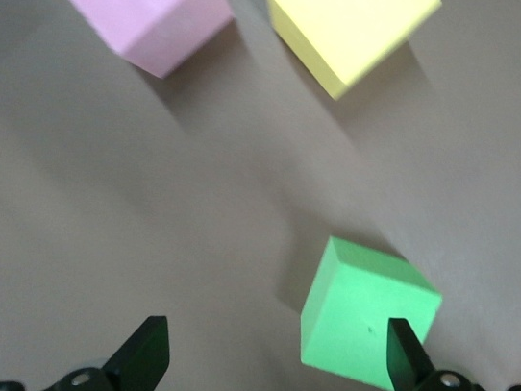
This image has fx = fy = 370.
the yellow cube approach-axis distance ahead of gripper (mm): 32
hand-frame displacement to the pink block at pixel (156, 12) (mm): 61 to the left, then 152 up, then 32 forward
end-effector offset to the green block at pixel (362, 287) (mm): 43 to the right, then 11 up, then 35 forward
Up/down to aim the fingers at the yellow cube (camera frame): up
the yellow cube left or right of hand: right
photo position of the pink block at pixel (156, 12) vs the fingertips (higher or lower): higher
